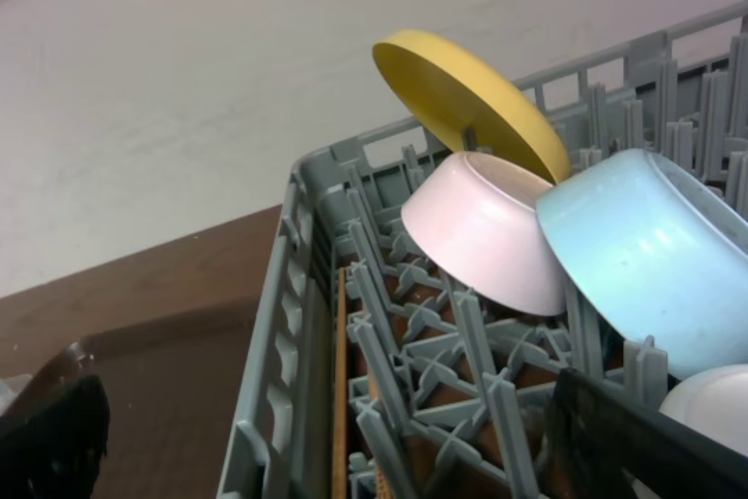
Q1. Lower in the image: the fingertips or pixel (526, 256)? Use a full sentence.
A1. In the image, the fingertips appear lower than pixel (526, 256).

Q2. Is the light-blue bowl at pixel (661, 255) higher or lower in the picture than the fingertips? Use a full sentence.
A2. In the picture, the light-blue bowl at pixel (661, 255) appears higher than the fingertips.

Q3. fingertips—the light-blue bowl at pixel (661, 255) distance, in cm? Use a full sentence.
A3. Measured from the fingertips, the light-blue bowl is 16.6 centimetres away.

